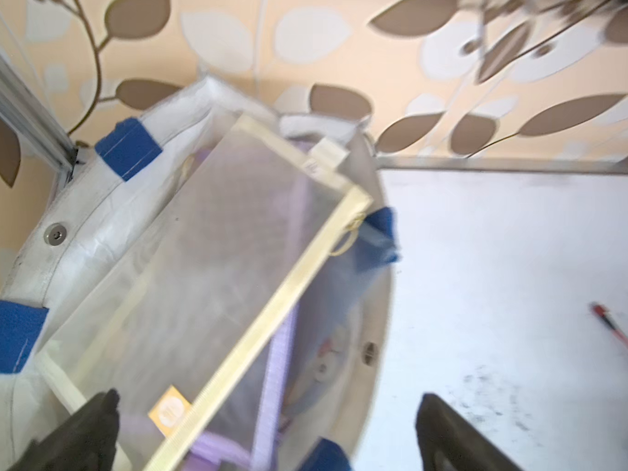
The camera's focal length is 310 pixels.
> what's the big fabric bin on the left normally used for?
Storing and carrying things
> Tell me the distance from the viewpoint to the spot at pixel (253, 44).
13.2 in.
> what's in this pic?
A pale fabric bin with blue tabs holds a mesh panel with a cream border and some purple items, next to a white surface and a leaf-patterned wall, with dark gripper fingers at the bottom.
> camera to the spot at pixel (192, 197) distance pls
9.1 in.
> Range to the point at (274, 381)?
7.5 in.
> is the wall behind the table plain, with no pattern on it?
No, it has a leaf pattern.
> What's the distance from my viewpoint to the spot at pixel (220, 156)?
9.4 in.
